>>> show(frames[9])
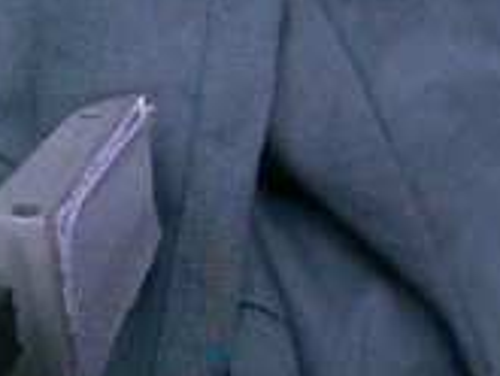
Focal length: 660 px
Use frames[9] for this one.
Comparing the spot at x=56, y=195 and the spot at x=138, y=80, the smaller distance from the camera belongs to the spot at x=56, y=195.
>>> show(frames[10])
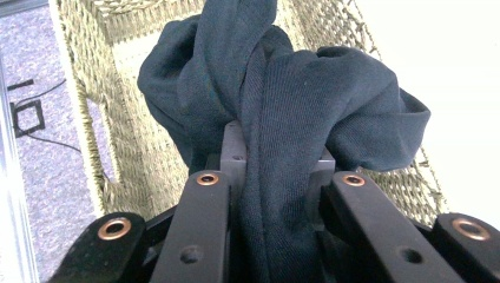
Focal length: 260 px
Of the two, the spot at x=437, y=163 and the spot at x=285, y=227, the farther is the spot at x=437, y=163.
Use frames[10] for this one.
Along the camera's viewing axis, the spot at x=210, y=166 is 9 cm out.
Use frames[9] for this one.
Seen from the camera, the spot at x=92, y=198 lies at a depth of 8 cm.
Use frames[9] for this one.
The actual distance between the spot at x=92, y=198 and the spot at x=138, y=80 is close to 3 cm.
